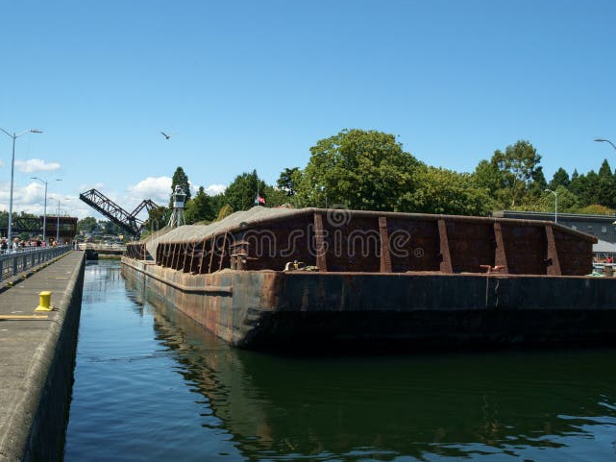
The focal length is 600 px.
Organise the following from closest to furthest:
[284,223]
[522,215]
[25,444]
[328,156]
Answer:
[25,444] < [284,223] < [328,156] < [522,215]

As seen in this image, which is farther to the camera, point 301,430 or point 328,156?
point 328,156

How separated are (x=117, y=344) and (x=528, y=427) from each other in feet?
34.9

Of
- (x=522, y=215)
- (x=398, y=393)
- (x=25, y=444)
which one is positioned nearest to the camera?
(x=25, y=444)

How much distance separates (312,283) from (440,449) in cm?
440

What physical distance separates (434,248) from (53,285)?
11.8m

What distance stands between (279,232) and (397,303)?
119 inches

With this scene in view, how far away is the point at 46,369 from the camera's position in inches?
238

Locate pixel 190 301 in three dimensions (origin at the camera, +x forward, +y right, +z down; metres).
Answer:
(19.74, -3.91, 2.34)

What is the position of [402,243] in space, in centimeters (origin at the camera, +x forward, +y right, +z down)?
(1357, 211, 28)

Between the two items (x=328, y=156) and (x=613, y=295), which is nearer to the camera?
(x=613, y=295)

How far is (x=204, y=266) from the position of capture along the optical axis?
738 inches

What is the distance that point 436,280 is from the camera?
1175cm

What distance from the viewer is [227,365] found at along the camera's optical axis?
11.9 metres

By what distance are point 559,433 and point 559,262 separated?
7866mm

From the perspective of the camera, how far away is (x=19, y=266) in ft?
84.0

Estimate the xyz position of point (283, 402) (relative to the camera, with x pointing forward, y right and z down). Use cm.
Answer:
(904, -37, 260)

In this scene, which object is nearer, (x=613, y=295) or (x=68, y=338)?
(x=68, y=338)

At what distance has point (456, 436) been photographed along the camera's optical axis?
7695mm

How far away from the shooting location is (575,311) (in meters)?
13.3

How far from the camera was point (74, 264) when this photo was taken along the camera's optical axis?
117ft

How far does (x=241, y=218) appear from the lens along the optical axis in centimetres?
1601

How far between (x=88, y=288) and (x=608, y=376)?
108 feet
